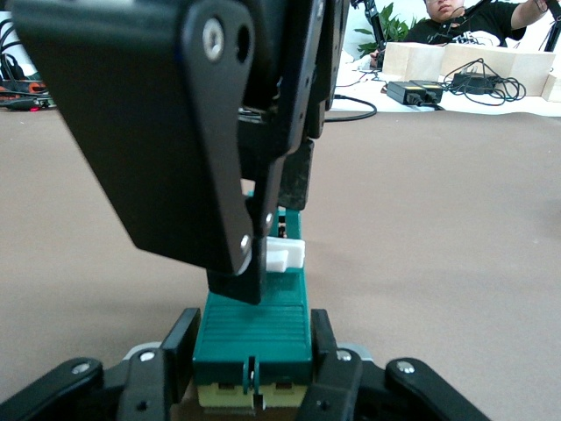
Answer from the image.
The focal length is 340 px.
i need the depth for the surface at (85,346)
No need to be exact. Reply in plain English. -> It's about 157 mm away.
i need the depth for the surface at (272,381)
No need to be exact. Reply in plain English. -> It's about 120 mm away.
i need the depth for the surface at (486,402)
No need to be exact. Reply in plain English. -> It's about 135 mm away.
i need the depth for the surface at (120,366)
No need to be exact. Reply in plain English. -> It's about 117 mm away.
i need the depth for the surface at (400,344)
No need to be exact. Reply in plain English. -> It's about 160 mm away.
i need the depth for the surface at (200,378)
No need to be exact. Reply in plain English. -> It's about 120 mm away.
I want to know how far the surface at (42,315) is from the camera. No need to be exact. Reply in plain English. -> About 173 mm.
